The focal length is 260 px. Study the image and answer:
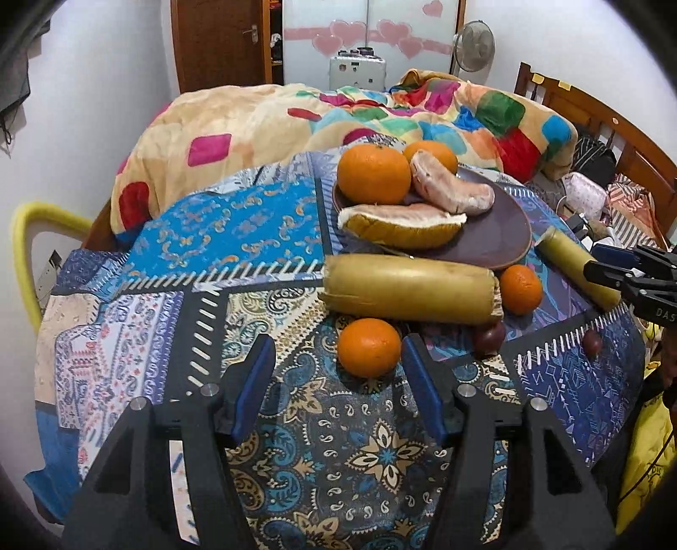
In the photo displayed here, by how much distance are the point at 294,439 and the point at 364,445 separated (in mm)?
36

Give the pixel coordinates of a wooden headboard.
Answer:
(593, 106)

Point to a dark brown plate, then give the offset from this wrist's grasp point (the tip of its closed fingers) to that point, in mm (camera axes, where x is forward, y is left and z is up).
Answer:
[499, 237], offset (76, -148, 67)

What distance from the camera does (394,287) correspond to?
140 millimetres

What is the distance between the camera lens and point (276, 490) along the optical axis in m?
0.092

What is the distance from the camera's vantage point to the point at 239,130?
453 mm

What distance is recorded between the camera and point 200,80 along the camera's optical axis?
1.695 meters

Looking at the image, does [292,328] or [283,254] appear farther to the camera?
[283,254]

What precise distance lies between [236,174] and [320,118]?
294mm

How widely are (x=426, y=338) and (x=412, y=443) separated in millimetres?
66

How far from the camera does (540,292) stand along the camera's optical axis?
0.468 feet

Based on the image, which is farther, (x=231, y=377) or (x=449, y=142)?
(x=449, y=142)

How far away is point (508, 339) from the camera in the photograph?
0.485ft

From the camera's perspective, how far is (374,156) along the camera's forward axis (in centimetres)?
19.7

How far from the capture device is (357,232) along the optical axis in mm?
167

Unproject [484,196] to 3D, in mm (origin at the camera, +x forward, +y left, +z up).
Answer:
(223, -145, 76)

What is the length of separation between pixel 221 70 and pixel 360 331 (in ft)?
8.878

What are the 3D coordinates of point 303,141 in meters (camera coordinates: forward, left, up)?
(0.456, 0.069, 0.255)
